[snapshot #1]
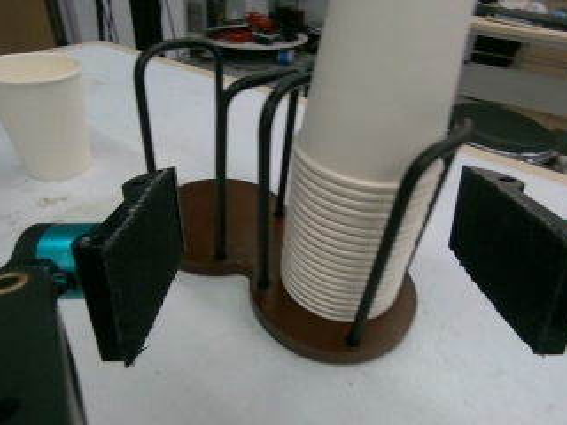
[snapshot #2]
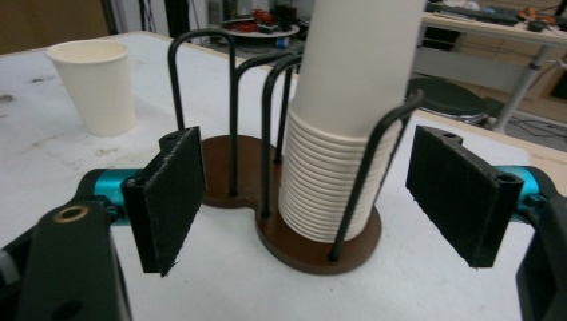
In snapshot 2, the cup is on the left.
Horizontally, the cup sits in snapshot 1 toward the left.
